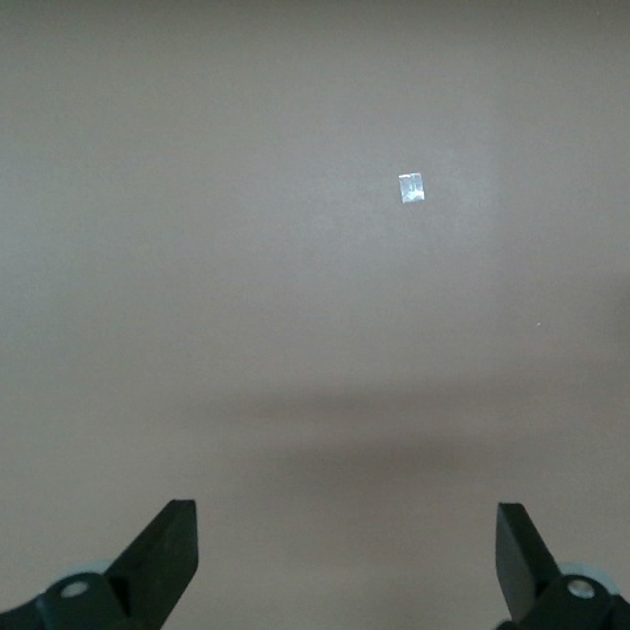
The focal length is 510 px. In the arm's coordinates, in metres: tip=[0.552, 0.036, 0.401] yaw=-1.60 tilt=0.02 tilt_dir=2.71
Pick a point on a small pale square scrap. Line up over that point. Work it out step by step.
Small pale square scrap: at (411, 188)
Going straight down, the gripper lands at: (375, 336)
Offset right in the image ≈ 0.042 m
Offset up in the image ≈ 0.163 m
Image right, in the arm's axes = (cos(yaw), sin(yaw)) = (cos(-1.60), sin(-1.60)) = (-0.029, -1.000)
Image up, in the arm's axes = (-sin(yaw), cos(yaw)) = (1.000, -0.029)
Move = offset right * image right + offset up * image up = 0.042 * (-0.029, -1.000) + 0.163 * (1.000, -0.029) = (0.162, -0.047) m
Target = tip + move = (0.552, 0.036) + (0.162, -0.047) = (0.714, -0.011) m
Length of the move = sqrt(0.162^2 + (-0.047)^2) = 0.169 m
Lined up already (within 0.02 m)? 0.169 >= 0.02, so no
